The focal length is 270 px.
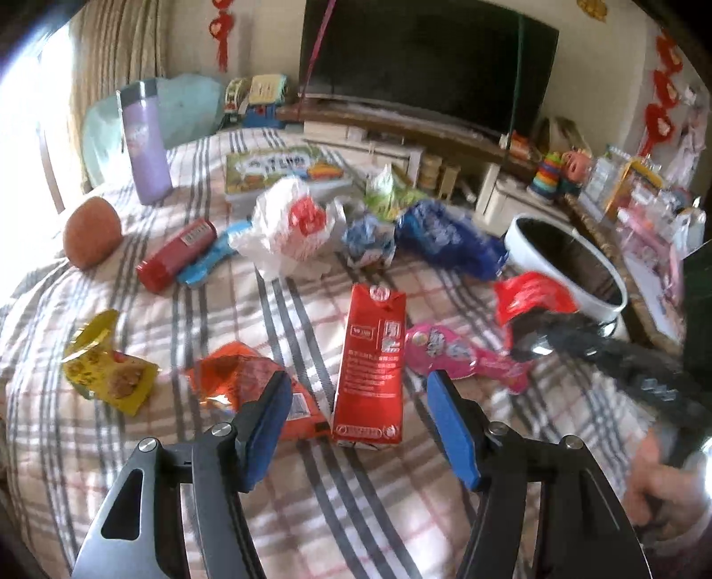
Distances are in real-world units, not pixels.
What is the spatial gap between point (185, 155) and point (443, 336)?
0.58 meters

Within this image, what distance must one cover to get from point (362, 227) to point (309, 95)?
1433 millimetres

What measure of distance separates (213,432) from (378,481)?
0.10 metres

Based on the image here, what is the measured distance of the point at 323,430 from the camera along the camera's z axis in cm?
14.6

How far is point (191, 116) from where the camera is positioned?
107.0cm

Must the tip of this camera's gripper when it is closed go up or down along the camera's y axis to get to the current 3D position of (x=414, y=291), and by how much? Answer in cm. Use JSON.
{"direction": "up", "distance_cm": 4.6}

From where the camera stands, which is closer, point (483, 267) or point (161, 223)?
point (483, 267)

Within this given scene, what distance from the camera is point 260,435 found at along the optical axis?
74 mm

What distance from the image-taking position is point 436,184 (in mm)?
1178

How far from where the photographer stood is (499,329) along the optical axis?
8.41 inches

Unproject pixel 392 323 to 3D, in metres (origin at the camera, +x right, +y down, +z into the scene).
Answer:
(0.017, 0.010, 0.146)

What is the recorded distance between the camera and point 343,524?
0.11 m

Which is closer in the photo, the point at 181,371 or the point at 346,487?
the point at 346,487

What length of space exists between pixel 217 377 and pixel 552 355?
254mm

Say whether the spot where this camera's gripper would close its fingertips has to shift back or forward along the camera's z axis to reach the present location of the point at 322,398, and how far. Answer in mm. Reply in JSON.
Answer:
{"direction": "forward", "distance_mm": 31}

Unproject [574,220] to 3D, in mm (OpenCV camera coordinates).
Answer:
(698, -278, 661)

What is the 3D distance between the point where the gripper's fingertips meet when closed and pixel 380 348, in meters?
0.02

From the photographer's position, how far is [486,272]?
0.23 metres

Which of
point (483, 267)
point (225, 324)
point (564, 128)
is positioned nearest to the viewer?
point (225, 324)

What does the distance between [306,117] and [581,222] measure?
1.24 meters

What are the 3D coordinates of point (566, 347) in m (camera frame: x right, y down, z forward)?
(0.134, 0.027, 0.140)

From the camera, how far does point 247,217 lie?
0.958 ft

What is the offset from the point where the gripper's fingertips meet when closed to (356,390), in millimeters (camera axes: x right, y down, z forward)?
(-2, 5, -7)

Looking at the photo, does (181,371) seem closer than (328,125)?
Yes

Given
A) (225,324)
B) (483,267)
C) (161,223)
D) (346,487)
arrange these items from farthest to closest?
(161,223), (483,267), (225,324), (346,487)

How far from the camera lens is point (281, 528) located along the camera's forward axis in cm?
10.7

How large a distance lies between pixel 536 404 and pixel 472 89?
1324mm
